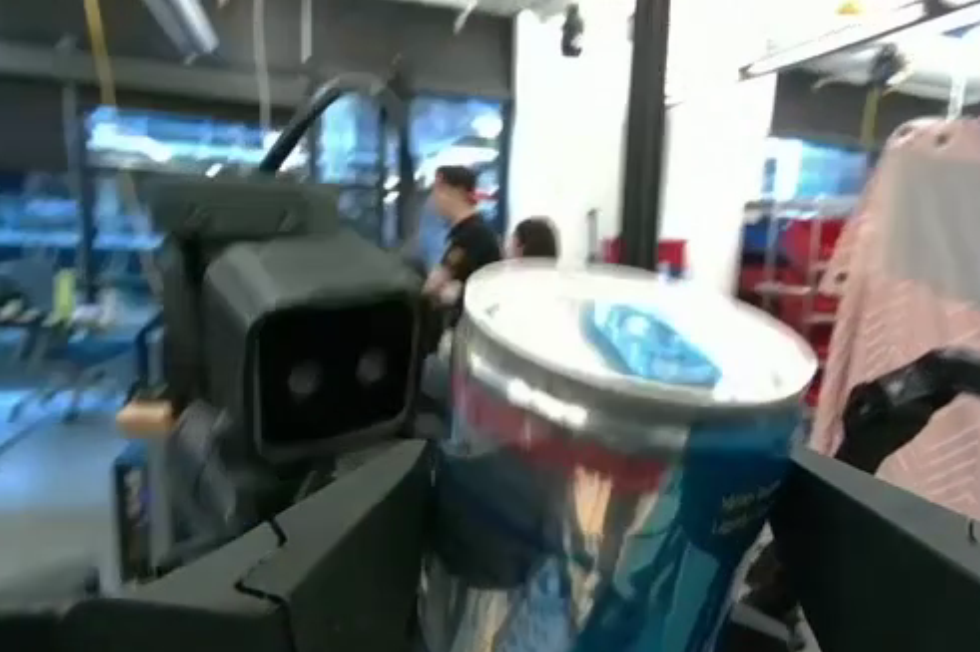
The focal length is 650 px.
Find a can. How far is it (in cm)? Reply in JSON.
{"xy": [621, 387], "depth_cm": 8.1}
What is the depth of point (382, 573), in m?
0.081
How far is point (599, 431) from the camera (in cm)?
8.2
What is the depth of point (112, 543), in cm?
254.9
